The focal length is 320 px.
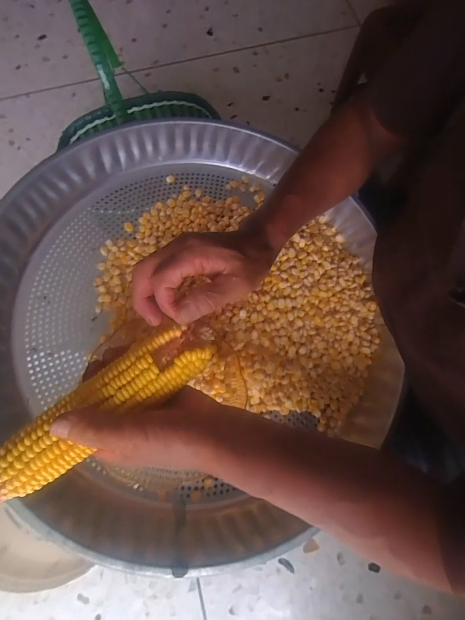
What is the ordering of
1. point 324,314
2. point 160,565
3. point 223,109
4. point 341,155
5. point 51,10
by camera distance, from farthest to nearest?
1. point 51,10
2. point 223,109
3. point 324,314
4. point 341,155
5. point 160,565

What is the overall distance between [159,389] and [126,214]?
0.842 feet

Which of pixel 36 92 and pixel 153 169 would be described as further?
pixel 36 92

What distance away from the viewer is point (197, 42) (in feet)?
3.560

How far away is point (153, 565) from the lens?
1.028 feet

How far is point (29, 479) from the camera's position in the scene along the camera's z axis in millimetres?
251

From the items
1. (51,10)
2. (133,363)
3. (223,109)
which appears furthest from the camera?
(51,10)

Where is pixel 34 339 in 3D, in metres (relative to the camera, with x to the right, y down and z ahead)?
(-0.233, 0.032, 0.375)

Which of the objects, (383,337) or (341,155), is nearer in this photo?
(341,155)

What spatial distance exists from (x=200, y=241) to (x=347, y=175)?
0.211 meters

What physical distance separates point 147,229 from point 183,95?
21.91 inches

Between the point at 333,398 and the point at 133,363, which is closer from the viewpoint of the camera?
the point at 133,363

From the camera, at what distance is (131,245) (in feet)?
1.343

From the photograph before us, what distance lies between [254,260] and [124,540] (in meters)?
0.295

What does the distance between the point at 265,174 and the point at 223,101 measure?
0.742 metres

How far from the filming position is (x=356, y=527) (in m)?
0.284

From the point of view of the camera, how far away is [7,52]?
1.087 m

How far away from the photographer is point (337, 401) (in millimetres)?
423

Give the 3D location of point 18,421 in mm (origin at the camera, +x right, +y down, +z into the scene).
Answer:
(-227, 115, 346)

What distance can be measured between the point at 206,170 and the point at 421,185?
288 mm

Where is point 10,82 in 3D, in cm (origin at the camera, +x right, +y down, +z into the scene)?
(-77.9, -80.0, 103.9)

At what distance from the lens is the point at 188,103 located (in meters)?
0.779

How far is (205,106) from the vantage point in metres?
0.788
